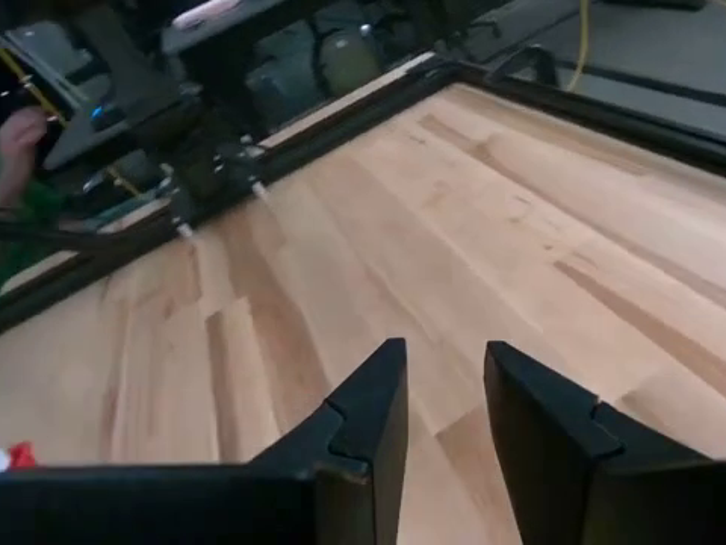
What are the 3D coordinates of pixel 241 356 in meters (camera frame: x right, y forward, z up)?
(-0.099, 0.415, -0.069)

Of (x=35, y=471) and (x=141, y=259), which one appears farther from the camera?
(x=141, y=259)

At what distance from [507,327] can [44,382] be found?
0.464 meters

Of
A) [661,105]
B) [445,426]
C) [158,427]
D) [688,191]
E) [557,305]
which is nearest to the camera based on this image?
[445,426]

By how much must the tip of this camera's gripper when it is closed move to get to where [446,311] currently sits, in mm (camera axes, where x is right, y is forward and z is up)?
(41, 246, -9)

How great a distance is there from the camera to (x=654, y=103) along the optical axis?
1997 mm

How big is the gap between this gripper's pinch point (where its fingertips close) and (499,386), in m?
0.019

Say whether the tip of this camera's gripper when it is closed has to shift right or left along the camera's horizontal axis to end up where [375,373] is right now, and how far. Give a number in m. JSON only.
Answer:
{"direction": "left", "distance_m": 0.018}

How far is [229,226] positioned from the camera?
62.2 centimetres

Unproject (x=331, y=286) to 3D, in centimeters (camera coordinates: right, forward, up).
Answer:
(-2.6, 43.6, -1.3)

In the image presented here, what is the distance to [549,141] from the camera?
1.529 ft

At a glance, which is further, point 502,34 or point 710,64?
point 502,34

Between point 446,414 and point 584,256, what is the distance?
0.496 ft

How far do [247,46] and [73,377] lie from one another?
803mm

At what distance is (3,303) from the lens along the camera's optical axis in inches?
26.72

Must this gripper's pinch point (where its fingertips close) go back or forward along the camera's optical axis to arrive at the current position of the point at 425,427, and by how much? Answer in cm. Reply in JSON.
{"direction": "forward", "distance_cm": 18.1}

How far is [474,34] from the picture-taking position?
10.972 feet

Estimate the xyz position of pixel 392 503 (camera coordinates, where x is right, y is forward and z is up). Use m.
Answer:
(0.005, 0.080, -0.038)

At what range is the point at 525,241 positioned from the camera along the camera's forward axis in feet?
1.227

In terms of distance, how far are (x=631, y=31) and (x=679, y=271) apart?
9.904ft

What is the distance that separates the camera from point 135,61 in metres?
0.556

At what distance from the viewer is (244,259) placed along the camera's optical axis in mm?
542

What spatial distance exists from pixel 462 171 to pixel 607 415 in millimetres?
449

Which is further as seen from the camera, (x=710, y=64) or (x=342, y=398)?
(x=710, y=64)

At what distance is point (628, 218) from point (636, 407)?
0.160 m

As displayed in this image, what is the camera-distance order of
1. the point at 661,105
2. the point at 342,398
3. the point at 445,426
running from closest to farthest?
the point at 342,398 → the point at 445,426 → the point at 661,105

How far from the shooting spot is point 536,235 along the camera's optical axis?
37.3cm
